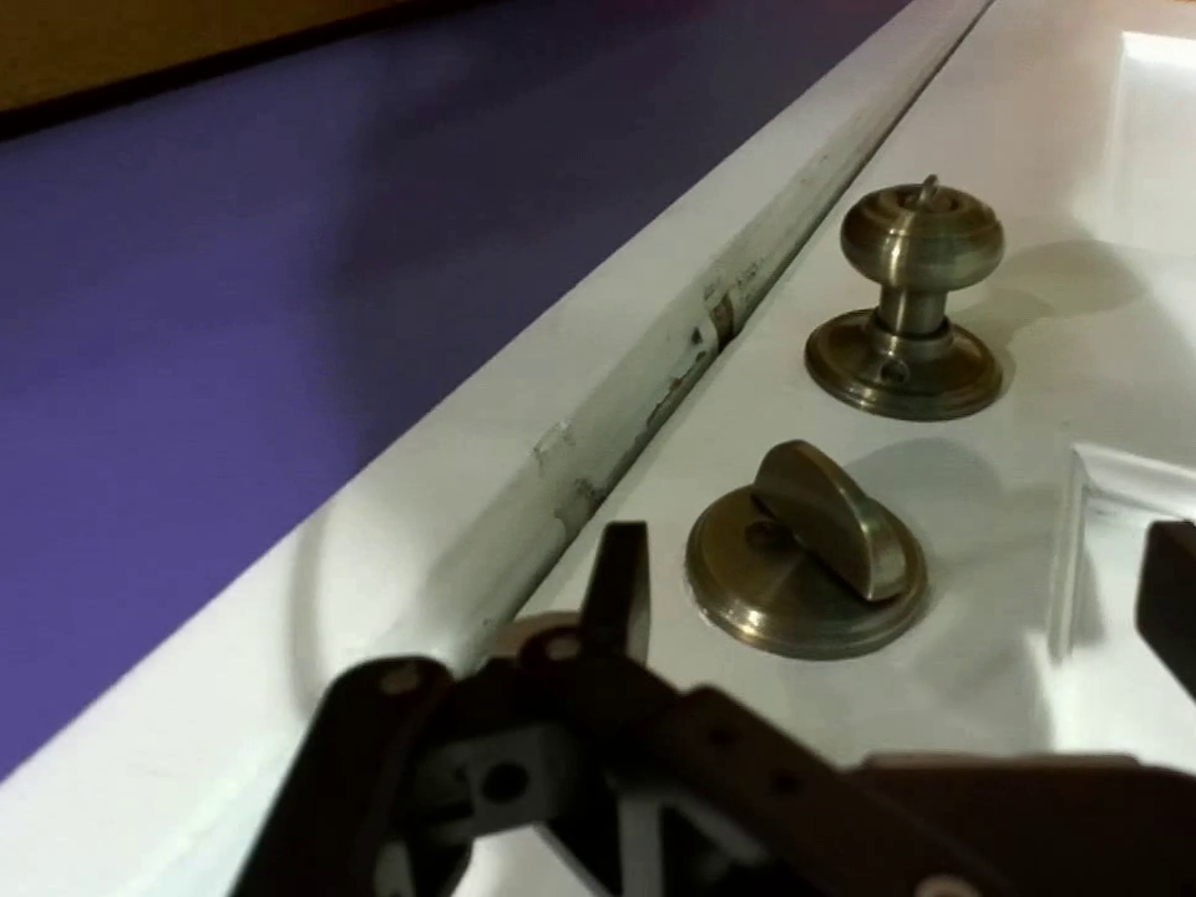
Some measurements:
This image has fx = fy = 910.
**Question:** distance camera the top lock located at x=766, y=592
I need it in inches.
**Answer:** 8.7

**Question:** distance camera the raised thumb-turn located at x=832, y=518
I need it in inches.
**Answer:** 8.7

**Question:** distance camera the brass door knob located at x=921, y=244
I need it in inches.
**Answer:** 11.1

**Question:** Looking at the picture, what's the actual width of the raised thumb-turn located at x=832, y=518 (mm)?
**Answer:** 20

